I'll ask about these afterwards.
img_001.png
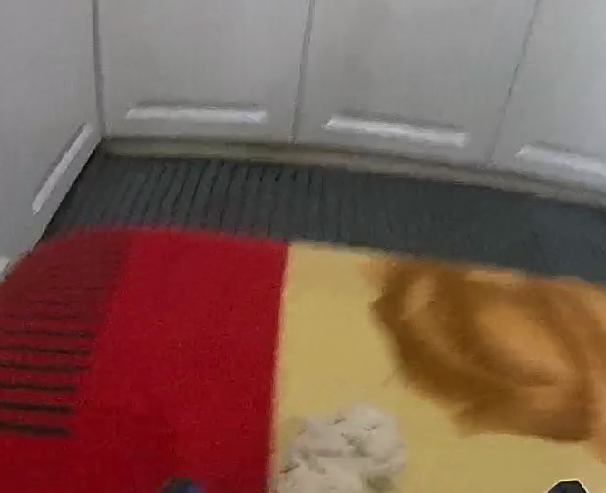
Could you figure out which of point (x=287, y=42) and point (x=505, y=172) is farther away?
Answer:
point (x=505, y=172)
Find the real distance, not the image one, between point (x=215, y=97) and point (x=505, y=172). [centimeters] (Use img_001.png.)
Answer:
70.6 cm
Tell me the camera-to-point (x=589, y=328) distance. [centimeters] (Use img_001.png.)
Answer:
23.0 cm
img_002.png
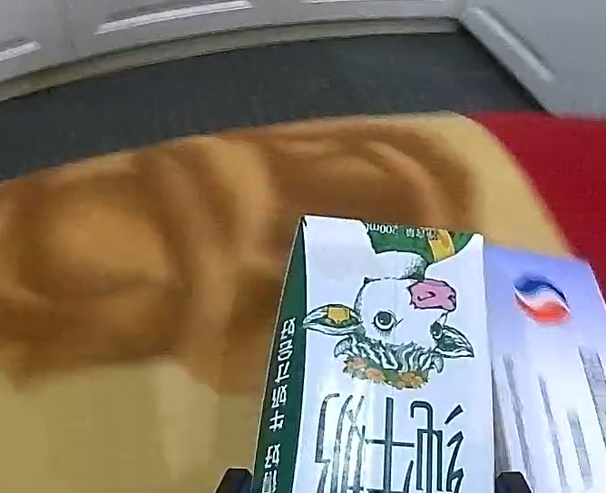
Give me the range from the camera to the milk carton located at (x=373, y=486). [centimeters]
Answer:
9.4 cm
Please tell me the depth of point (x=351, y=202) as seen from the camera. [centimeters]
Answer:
19.1 cm
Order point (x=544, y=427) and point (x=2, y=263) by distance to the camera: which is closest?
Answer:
point (x=544, y=427)
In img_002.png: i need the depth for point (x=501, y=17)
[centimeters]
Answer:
114.5 cm
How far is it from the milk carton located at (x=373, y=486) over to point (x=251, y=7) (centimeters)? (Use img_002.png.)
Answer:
120.3 cm
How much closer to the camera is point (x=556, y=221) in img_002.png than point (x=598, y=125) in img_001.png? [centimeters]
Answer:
100.7 cm
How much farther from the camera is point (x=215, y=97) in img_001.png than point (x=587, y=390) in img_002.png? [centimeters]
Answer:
109.2 cm
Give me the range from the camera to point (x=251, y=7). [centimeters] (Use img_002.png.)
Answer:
114.4 cm
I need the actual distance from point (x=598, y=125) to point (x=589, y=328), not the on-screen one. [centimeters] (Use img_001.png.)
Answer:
117.9 cm
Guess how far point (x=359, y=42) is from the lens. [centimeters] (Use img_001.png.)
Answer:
113.0 cm
